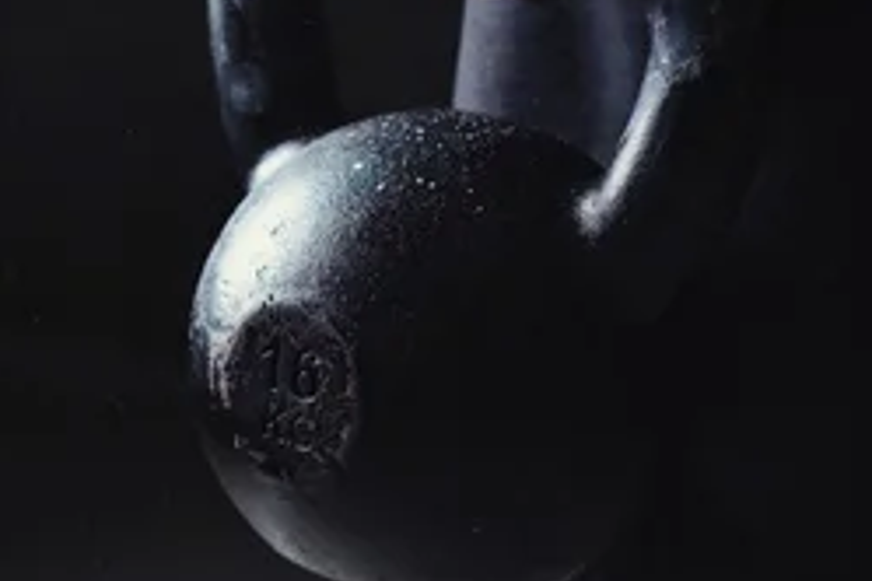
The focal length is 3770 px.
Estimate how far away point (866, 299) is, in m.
1.259
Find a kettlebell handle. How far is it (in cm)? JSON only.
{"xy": [684, 50], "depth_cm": 121.9}
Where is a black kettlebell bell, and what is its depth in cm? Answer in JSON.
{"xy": [471, 253], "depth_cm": 122.7}
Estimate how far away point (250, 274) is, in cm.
126.3
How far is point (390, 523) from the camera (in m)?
1.226
